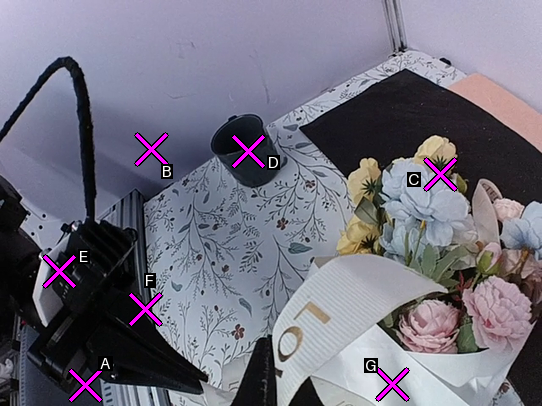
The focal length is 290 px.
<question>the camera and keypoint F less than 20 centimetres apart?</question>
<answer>no</answer>
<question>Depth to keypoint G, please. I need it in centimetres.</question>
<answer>19.9 centimetres.</answer>
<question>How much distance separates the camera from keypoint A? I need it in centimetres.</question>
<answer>Around 36.6 centimetres.</answer>
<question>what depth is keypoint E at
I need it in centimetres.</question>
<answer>Roughly 9.5 centimetres from the viewpoint.</answer>
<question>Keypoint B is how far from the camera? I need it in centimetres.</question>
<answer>58.6 centimetres.</answer>
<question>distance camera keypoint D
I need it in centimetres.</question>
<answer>Looks like 41.0 centimetres.</answer>
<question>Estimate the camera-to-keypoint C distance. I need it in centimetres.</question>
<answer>Around 21.3 centimetres.</answer>
